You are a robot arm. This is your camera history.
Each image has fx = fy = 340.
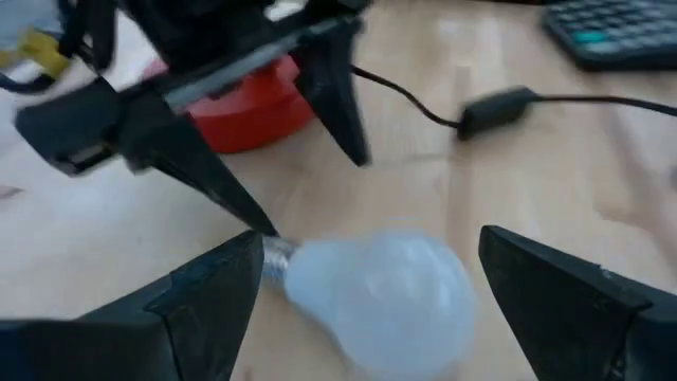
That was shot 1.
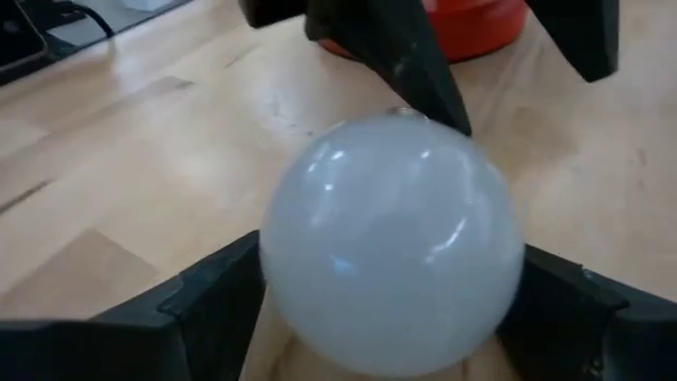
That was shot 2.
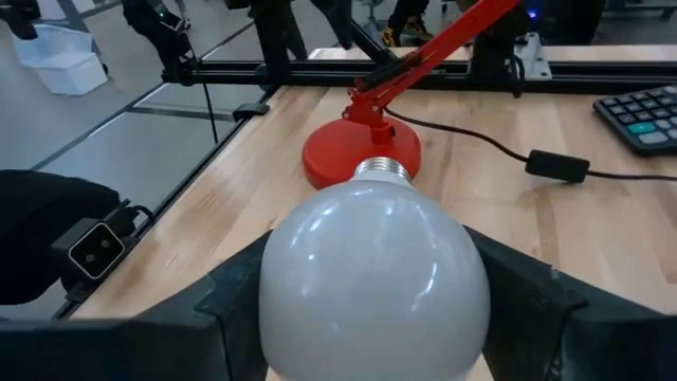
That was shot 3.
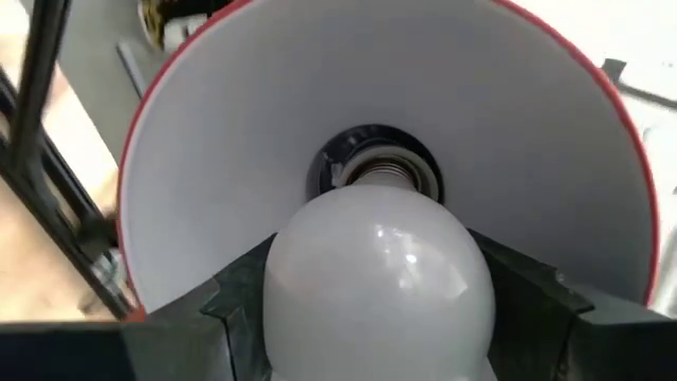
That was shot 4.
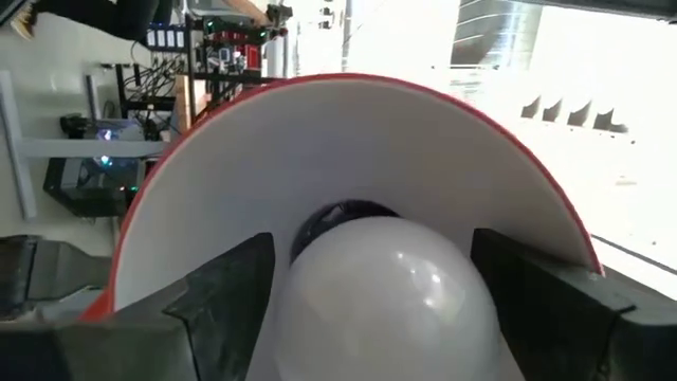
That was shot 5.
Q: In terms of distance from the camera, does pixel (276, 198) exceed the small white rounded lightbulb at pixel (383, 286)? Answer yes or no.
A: Yes.
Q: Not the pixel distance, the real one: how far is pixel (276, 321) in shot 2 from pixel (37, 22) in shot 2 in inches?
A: 11.5 inches.
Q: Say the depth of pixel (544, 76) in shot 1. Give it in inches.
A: 12.0 inches.
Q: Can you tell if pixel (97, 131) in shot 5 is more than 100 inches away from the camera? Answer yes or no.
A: No.
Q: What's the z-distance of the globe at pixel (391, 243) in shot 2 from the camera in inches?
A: 2.7 inches.
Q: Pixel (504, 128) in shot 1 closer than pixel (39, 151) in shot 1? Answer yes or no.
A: No.
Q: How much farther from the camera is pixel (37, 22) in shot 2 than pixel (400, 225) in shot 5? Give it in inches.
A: 6.2 inches.
